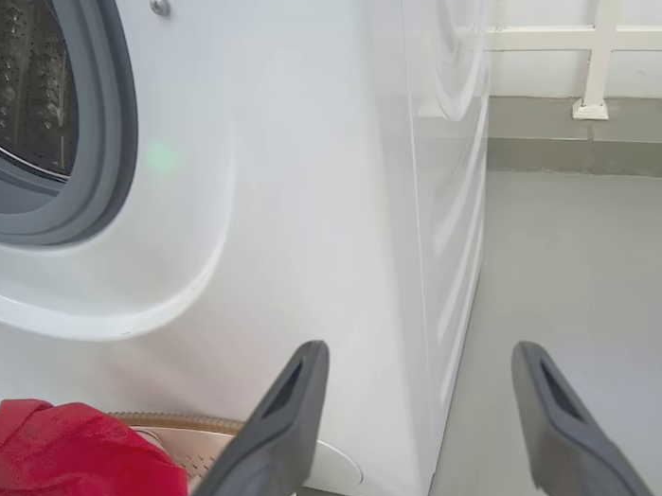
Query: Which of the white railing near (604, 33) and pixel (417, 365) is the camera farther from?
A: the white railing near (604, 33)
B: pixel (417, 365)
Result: A: the white railing near (604, 33)
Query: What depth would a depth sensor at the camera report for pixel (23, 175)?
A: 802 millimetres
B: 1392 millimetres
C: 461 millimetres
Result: C: 461 millimetres
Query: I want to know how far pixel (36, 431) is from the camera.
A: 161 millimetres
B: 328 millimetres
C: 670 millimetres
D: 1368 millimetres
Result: B: 328 millimetres
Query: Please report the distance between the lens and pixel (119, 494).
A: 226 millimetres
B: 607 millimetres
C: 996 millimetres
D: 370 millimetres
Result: D: 370 millimetres
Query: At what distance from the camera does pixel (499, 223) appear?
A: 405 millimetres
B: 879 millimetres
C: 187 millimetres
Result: B: 879 millimetres
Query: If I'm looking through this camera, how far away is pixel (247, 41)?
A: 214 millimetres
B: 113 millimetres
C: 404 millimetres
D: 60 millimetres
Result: A: 214 millimetres
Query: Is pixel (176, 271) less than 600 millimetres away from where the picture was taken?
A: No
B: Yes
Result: B: Yes
